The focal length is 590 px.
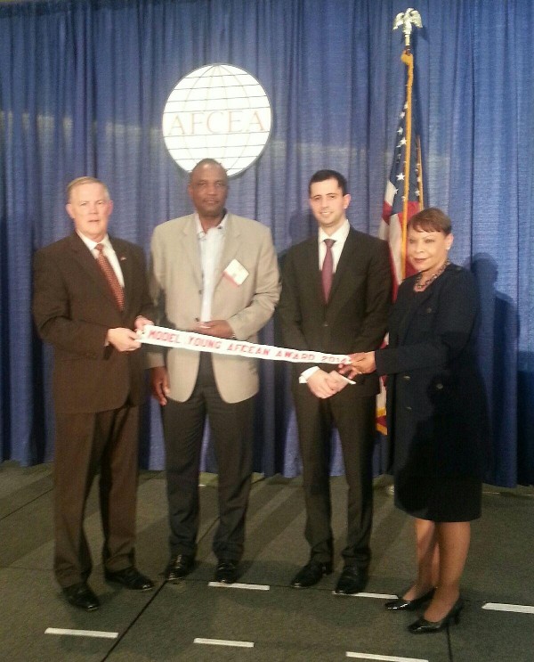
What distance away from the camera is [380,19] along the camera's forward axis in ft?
12.2

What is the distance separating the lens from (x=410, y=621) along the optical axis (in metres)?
2.30

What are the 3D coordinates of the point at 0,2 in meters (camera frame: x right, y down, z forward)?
(-1.83, -2.25, 4.07)

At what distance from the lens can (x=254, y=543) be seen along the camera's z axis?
3029 mm

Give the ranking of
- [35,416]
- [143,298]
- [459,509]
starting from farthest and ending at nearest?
[35,416]
[143,298]
[459,509]

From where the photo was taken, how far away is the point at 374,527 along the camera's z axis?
3244 millimetres

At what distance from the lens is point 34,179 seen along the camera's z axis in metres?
4.14

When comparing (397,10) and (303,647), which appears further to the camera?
(397,10)

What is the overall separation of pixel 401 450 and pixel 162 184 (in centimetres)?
253

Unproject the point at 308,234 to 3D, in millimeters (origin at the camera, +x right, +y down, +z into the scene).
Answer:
(270, -628, 3879)

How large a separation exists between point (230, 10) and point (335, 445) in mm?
2922

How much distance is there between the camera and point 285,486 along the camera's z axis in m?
3.89

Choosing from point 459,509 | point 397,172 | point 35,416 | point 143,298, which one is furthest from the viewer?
point 35,416

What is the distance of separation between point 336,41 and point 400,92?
527 mm

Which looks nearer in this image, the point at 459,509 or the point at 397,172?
the point at 459,509

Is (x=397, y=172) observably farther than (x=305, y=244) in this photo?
Yes

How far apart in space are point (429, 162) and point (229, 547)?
101 inches

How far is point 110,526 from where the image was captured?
258 centimetres

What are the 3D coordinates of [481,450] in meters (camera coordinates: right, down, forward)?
(0.78, 0.43, 2.16)

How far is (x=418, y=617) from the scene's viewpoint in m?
2.31

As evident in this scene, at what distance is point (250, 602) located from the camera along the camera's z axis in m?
2.44

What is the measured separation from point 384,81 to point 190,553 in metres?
2.97

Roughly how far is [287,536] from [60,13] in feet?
12.0
